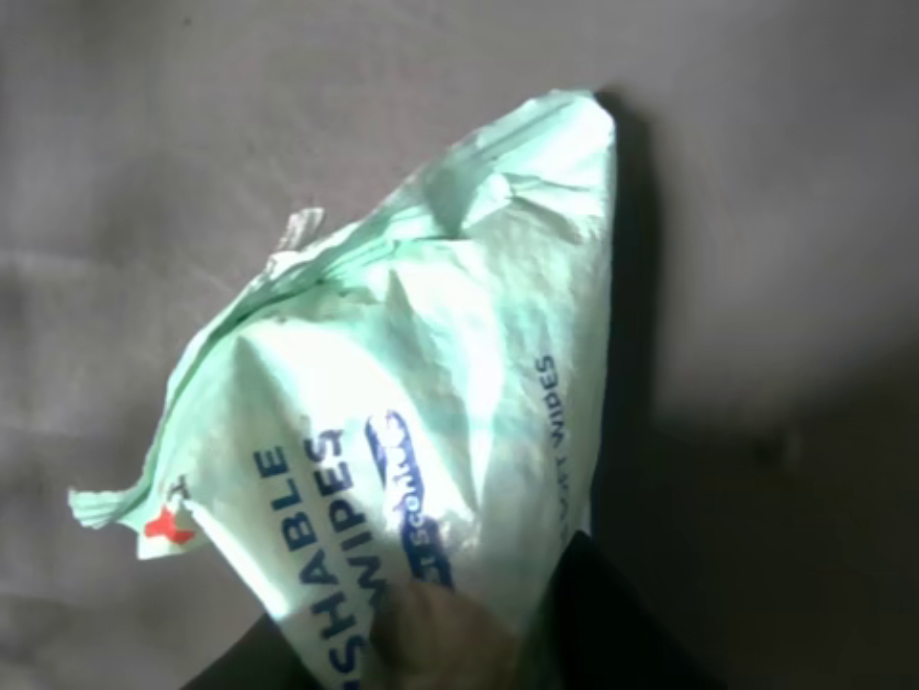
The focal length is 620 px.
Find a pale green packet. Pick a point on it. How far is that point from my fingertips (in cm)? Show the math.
Where the fingertips would meet: at (449, 566), depth ≈ 9.5 cm
Pale green packet: at (372, 457), depth ≈ 6.8 cm
Forward = object depth - fingertip depth = 6.8 - 9.5 = -2.7 cm
Right of the fingertips ≈ -0.8 cm
Down from the fingertips ≈ -2.2 cm
Straight-line distance = √(forward² + right² + down²) = √((-2.7)² + (-0.8)² + (-2.2)²) = 3.6 cm
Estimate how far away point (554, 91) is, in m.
0.087
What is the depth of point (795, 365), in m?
0.091
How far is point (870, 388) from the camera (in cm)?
9.0
